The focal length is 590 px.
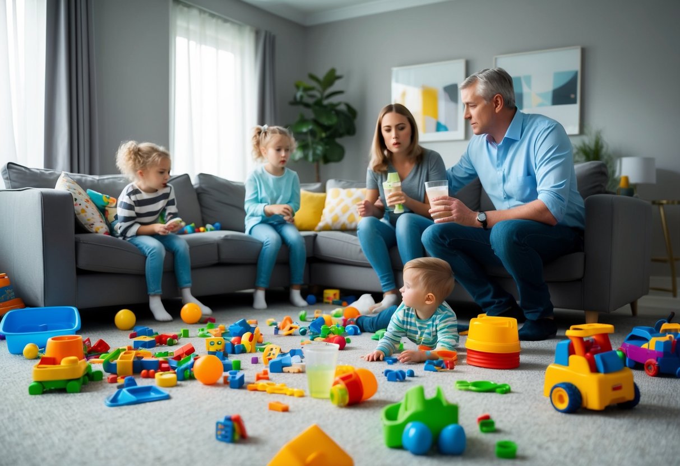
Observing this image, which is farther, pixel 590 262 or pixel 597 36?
pixel 597 36

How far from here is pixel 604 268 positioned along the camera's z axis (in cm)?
262

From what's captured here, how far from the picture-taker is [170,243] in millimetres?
3158

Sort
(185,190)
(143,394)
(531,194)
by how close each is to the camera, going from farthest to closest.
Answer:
1. (185,190)
2. (531,194)
3. (143,394)

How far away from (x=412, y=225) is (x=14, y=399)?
1.88m

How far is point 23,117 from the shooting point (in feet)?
13.2

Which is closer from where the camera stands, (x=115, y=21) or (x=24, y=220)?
(x=24, y=220)

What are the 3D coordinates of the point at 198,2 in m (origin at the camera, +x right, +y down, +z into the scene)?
(-1.28, -2.09, 5.34)

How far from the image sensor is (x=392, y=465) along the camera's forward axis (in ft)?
3.90

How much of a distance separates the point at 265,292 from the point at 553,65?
323 centimetres

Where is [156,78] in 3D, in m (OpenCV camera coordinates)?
(-1.55, -1.31, 4.98)

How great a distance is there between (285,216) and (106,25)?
2339 millimetres

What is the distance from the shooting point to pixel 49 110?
13.5ft

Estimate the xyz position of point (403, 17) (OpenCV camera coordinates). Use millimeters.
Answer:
(647, -2208, 6027)

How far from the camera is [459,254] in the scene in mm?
2707

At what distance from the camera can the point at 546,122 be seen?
251 centimetres

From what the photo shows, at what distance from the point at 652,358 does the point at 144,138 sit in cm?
417

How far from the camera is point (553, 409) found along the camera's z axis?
156 centimetres

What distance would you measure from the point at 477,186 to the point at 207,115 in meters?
2.99

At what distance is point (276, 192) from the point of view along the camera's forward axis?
3.71 metres

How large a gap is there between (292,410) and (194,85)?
4436 millimetres

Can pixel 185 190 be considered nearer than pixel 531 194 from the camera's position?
No

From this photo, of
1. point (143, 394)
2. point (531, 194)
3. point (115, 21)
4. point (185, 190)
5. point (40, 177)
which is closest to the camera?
point (143, 394)
